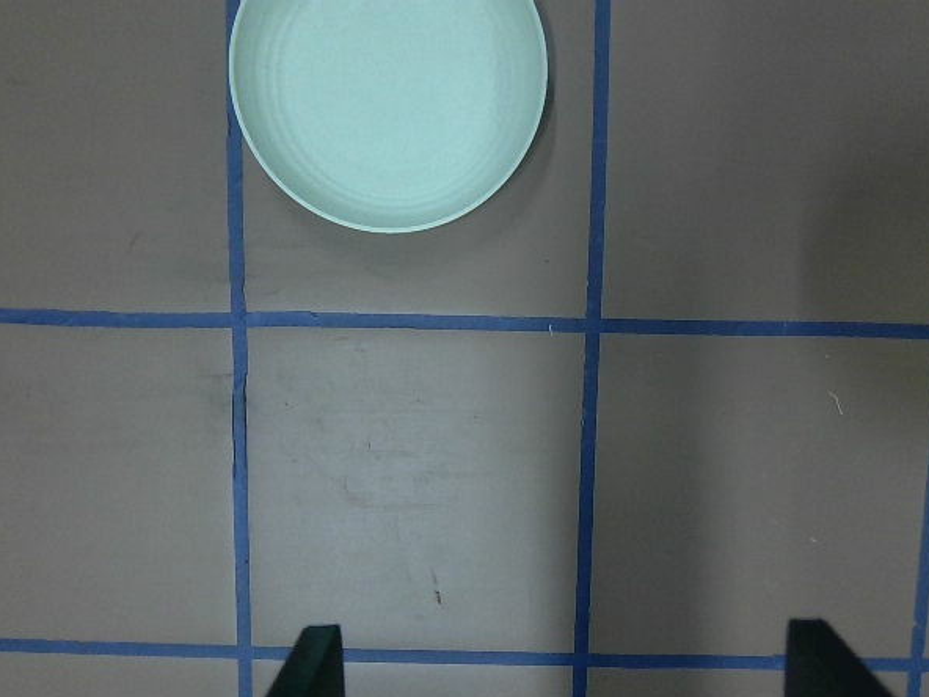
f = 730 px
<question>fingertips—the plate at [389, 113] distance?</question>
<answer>40.0 cm.</answer>
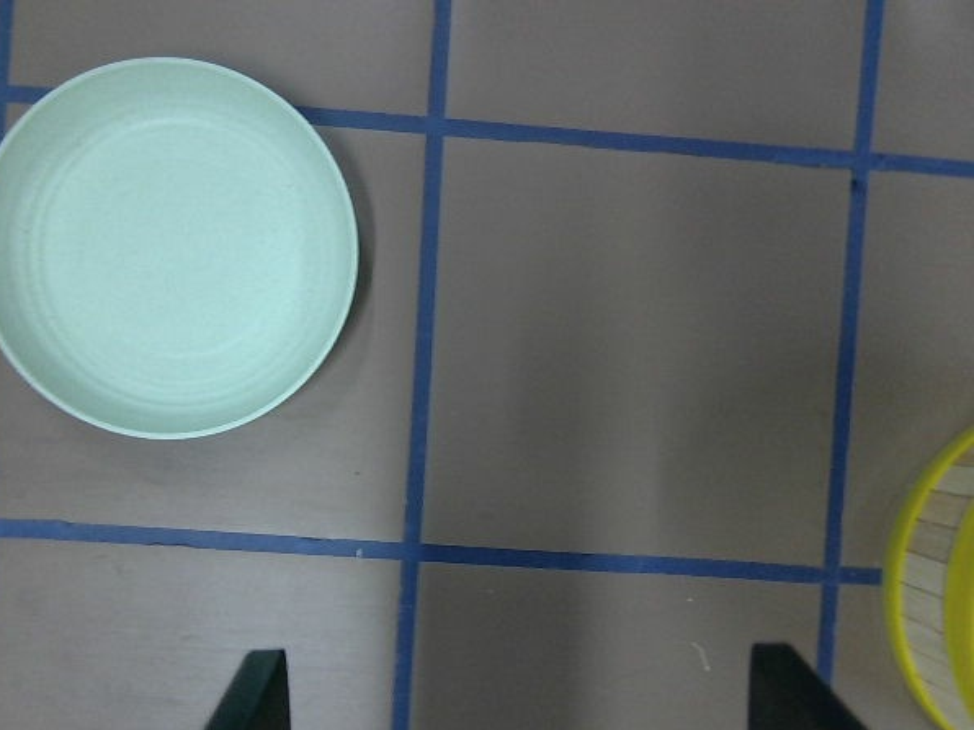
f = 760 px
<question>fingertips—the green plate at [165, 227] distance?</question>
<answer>34.2 cm.</answer>
